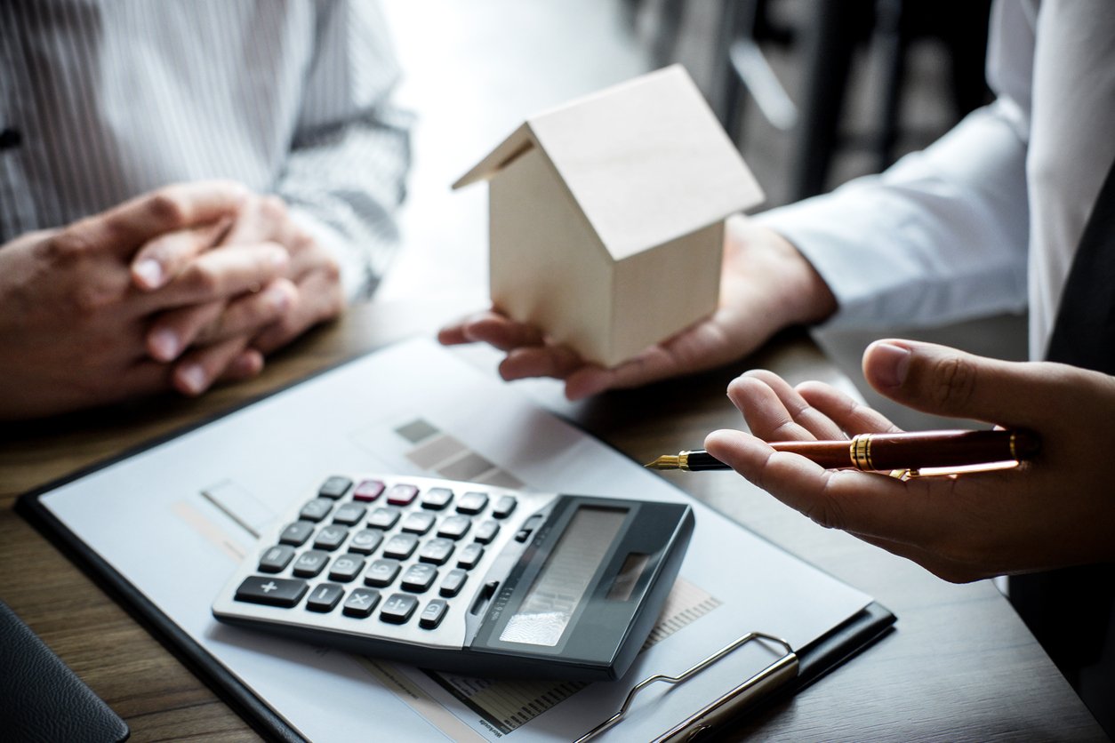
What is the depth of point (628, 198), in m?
0.61
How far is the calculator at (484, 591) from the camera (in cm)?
46.7
